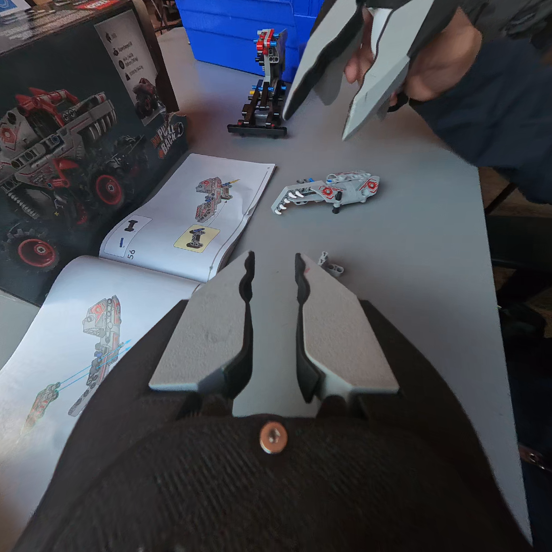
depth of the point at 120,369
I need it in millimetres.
68
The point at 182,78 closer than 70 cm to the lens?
Yes.
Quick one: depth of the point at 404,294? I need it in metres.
0.202
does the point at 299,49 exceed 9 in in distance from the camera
Yes.
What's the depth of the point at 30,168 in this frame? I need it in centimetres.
16.9
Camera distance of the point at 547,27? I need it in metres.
0.676
